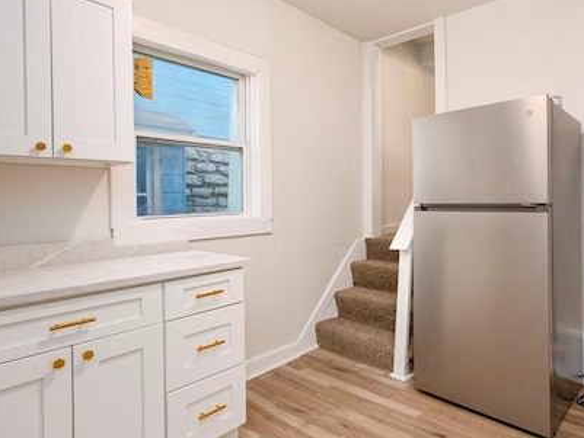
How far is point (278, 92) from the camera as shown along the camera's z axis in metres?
2.79

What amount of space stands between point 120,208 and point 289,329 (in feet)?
4.82

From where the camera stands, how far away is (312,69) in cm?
302

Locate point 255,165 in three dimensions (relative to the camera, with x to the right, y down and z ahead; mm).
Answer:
(-232, -383, 2709)

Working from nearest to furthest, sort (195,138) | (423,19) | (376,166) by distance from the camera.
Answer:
(195,138), (423,19), (376,166)

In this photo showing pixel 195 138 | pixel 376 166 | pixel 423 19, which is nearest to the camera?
pixel 195 138

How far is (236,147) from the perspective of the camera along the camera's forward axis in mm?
2702

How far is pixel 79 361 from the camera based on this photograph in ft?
4.78

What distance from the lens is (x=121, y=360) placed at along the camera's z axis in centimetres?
155

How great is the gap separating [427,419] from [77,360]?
1.64 metres

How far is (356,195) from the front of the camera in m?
3.47

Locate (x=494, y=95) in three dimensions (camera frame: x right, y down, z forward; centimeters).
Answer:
(152, -92, 262)

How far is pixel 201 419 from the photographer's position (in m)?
1.77

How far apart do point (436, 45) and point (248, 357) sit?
2777mm

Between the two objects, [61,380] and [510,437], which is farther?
[510,437]

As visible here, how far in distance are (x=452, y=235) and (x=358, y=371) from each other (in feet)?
3.93

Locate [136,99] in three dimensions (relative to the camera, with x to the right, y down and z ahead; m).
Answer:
(-0.85, -0.67, 2.24)

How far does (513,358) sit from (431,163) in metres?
1.10

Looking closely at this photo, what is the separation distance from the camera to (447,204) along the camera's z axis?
80.4 inches

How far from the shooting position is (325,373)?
2632 mm

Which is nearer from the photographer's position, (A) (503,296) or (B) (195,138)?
(A) (503,296)

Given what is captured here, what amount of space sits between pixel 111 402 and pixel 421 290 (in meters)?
1.58
